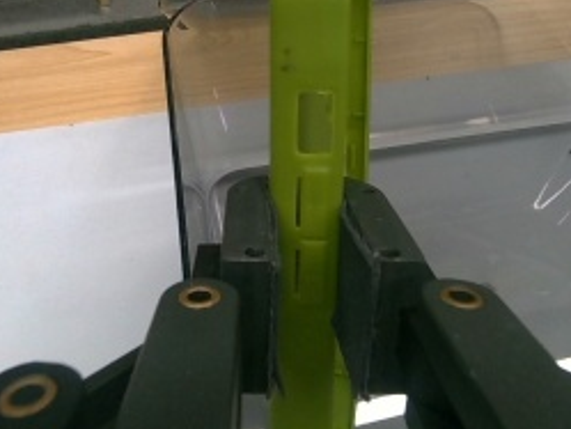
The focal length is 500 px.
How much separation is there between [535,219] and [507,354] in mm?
197

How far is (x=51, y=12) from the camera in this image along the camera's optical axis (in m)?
1.275

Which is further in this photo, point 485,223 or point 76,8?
point 76,8

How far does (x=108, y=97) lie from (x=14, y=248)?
0.118m

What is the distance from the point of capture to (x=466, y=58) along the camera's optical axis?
231mm

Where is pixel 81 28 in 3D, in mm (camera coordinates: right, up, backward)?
(-541, 492, -1250)

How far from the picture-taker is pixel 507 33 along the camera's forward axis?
0.219 meters

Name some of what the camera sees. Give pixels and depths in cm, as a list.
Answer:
- lime-green phone case [322, 122]: 9.0 cm

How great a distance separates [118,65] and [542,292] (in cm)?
27.1

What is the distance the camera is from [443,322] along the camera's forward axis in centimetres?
6.9

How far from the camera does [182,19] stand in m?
0.162

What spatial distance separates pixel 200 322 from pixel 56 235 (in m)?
0.187

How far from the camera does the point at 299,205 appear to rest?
0.307 feet

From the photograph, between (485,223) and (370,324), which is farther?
(485,223)

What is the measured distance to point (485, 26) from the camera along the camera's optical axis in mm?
211

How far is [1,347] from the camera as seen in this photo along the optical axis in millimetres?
198

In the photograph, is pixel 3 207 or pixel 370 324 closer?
pixel 370 324

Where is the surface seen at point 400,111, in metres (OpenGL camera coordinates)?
(0.061, 0.056, -0.271)
